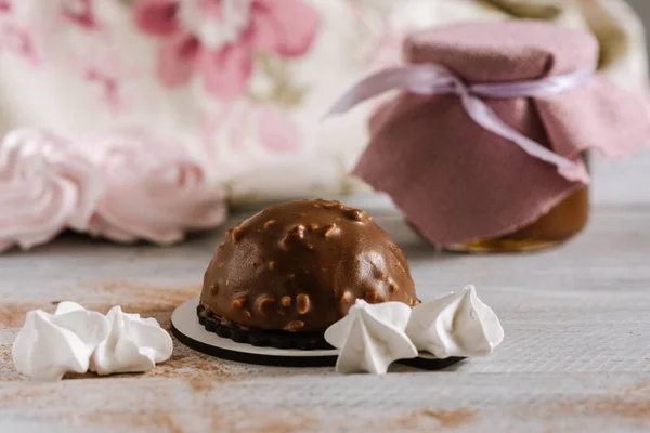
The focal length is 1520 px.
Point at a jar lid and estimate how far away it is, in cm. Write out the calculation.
Location: (503, 50)
Opposite edges: (403, 50), (596, 50)
Size in pixels = 596 - 403 = 193 px
Physical size: about 7.3 cm
Depth = focal length * physical size / size in pixels = 1520 * 7.3 / 193 = 57.5 cm
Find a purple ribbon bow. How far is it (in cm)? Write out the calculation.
Location: (472, 101)
Opposite edges: (364, 79), (583, 166)
Size in pixels = sqrt((583 - 364)^2 + (166 - 79)^2) = 236 px
Physical size: about 8.9 cm
Depth = focal length * physical size / size in pixels = 1520 * 8.9 / 236 = 57.3 cm
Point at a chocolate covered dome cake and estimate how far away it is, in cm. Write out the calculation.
Location: (300, 274)
Opposite edges: (200, 300), (398, 248)
Size in pixels = sqrt((398 - 200)^2 + (300 - 248)^2) = 205 px
Physical size: about 6.3 cm
Depth = focal length * physical size / size in pixels = 1520 * 6.3 / 205 = 46.7 cm
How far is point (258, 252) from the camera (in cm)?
47.3
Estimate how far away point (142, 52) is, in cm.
67.8
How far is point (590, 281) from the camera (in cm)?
55.3
